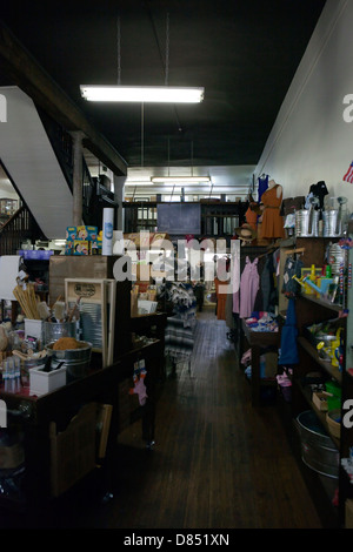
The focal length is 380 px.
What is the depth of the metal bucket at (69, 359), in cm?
216.8
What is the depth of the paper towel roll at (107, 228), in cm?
261.3
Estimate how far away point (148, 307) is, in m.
4.81
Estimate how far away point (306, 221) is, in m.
3.27
